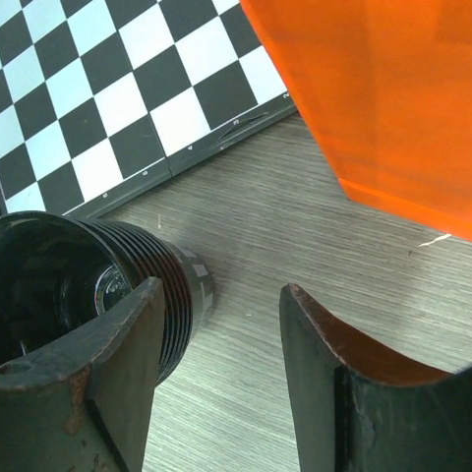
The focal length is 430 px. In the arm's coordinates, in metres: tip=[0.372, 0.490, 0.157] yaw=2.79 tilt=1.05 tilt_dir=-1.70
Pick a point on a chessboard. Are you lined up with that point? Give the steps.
Chessboard: at (112, 88)
Spot straight below the gripper: (298, 295)
Gap right in the image ~ -0.126 m
Gap up in the image ~ 0.150 m
Image right, in the arm's axes = (cos(yaw), sin(yaw)) = (cos(2.79), sin(2.79)) = (-0.939, 0.344)
Image up, in the arm's axes = (-sin(yaw), cos(yaw)) = (-0.344, -0.939)
Move = gap right * image right + gap up * image up = -0.126 * (-0.939, 0.344) + 0.150 * (-0.344, -0.939) = (0.067, -0.184) m
Goal = tip + move = (0.372, 0.490) + (0.067, -0.184) = (0.439, 0.306) m
Distance to move = sqrt(0.067**2 + (-0.184)**2) = 0.196 m
Lined up (within 0.02 m)? 0.196 >= 0.02, so no
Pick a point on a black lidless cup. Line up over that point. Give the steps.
Black lidless cup: at (43, 284)
Spot straight below the gripper: (298, 295)
Gap right in the image ~ -0.096 m
Gap up in the image ~ 0.004 m
Image right, in the arm's axes = (cos(yaw), sin(yaw)) = (cos(2.79), sin(2.79)) = (-0.939, 0.344)
Image up, in the arm's axes = (-sin(yaw), cos(yaw)) = (-0.344, -0.939)
Move = gap right * image right + gap up * image up = -0.096 * (-0.939, 0.344) + 0.004 * (-0.344, -0.939) = (0.089, -0.037) m
Goal = tip + move = (0.372, 0.490) + (0.089, -0.037) = (0.461, 0.453) m
Distance to move = sqrt(0.089**2 + (-0.037)**2) = 0.096 m
Lined up to begin with (within 0.02 m)? 0.096 >= 0.02, so no
